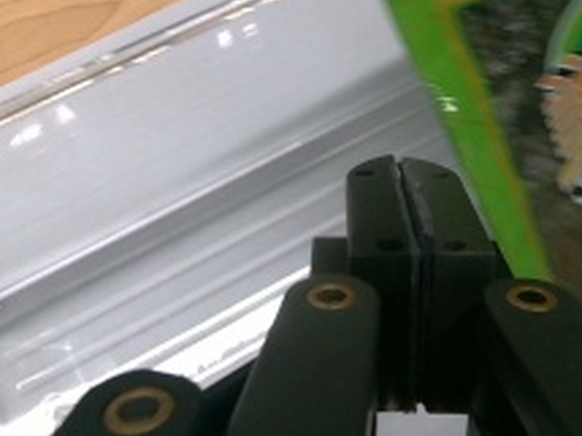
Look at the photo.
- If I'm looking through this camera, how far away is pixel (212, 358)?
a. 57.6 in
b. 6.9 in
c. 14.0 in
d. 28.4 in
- b. 6.9 in
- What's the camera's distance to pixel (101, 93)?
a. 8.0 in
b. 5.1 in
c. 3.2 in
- a. 8.0 in
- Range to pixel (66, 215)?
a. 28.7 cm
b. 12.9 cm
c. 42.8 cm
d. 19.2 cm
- d. 19.2 cm
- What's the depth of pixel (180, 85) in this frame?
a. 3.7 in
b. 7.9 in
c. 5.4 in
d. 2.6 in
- b. 7.9 in
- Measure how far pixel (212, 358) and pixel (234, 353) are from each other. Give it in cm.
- 0.6 cm.
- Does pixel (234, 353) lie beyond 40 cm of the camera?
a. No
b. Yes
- a. No
